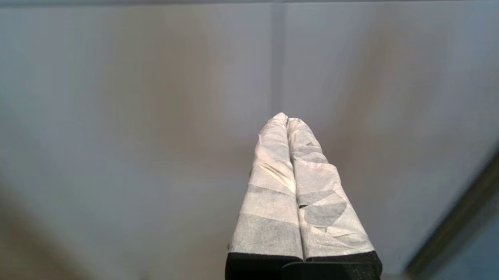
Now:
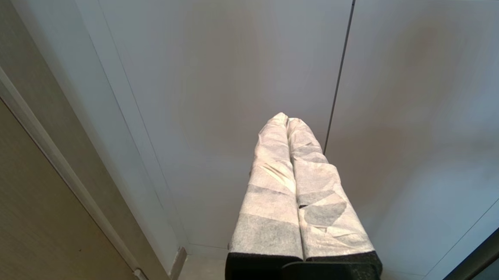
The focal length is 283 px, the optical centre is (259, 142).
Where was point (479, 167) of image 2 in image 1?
[422, 163]
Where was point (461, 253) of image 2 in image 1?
[416, 242]
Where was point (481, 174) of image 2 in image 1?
[424, 169]
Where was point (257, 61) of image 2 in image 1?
[182, 82]
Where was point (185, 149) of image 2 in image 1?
[117, 185]
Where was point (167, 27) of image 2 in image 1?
[66, 54]
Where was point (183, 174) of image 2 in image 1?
[120, 212]
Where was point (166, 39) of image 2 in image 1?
[67, 67]
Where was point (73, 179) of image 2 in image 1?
out of view
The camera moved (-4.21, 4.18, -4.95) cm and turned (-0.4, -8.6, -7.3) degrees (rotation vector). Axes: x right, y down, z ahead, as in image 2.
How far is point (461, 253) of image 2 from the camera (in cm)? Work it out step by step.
Same point in image 1: (416, 242)
Lens distortion: small
Without the rotation = (416, 242) rotated by (0.4, 8.6, 7.3) degrees = (460, 273)
Shift in y = 273 − 253 = 20 px
Pixels from centre = 273 − 142 = 131 px
Depth = (focal length × move down − pixels from centre × move ahead) / shift = (283 × 4.18 − 131 × (-4.95)) / 20 = (1182.94 − (-648.45)) / 20 = 1831.39 / 20 = 91.6 cm
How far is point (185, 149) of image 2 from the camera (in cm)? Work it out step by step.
Same point in image 1: (117, 185)
Lens distortion: small
Without the rotation = (117, 185) rotated by (0.4, 8.6, 7.3) degrees = (163, 166)
Shift in x = 163 − 185 = -22 px
Pixels from centre = 163 − 259 = -96 px
Depth = (focal length × move right − pixels from centre × move ahead) / shift = (283 × (-4.21) − (-96) × (-4.95)) / (-22) = (-1191.43 − 475.2) / (-22) = -1666.63 / (-22) = 75.8 cm
